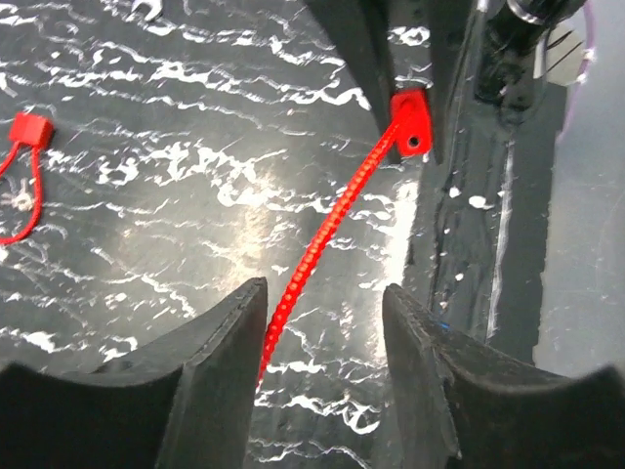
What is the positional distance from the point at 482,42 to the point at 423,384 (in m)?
0.546

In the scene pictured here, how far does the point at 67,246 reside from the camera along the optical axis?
44.6 cm

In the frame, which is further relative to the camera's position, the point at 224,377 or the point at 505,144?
the point at 505,144

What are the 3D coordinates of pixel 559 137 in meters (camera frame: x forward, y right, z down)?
(0.498, 0.300, -0.118)

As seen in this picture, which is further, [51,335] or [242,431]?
[51,335]

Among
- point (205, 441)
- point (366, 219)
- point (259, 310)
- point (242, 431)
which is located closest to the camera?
point (205, 441)

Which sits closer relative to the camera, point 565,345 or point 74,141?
point 565,345

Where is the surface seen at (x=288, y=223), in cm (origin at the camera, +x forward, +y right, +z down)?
(46.2, -2.5, -1.2)

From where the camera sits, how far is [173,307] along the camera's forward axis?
1.429 ft

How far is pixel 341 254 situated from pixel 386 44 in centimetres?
27.4

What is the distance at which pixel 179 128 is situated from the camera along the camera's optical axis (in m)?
0.483

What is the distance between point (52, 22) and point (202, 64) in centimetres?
18.6

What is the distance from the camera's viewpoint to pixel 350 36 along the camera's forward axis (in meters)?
0.185

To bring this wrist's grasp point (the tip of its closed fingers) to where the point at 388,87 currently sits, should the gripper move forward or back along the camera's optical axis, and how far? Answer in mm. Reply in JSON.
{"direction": "forward", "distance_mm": 60}

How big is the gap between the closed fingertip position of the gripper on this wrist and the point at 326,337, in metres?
0.298

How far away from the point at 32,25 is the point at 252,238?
36.8 cm

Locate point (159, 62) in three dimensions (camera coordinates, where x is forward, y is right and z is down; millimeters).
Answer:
(502, -179, -202)

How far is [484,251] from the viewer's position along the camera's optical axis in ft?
1.522

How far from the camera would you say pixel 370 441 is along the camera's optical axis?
0.412m

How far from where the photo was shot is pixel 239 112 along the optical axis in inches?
19.30

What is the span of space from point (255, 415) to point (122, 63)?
0.421m

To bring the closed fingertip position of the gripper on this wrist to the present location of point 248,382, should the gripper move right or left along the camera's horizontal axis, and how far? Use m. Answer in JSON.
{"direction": "left", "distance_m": 0.022}

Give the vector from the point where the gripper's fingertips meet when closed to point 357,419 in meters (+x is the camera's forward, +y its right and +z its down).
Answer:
(0.267, 0.042, 0.165)

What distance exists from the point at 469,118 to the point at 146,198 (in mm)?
384

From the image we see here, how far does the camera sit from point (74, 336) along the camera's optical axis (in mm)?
426

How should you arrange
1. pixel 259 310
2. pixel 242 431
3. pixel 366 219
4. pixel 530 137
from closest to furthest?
pixel 242 431
pixel 259 310
pixel 366 219
pixel 530 137

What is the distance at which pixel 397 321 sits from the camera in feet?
0.368
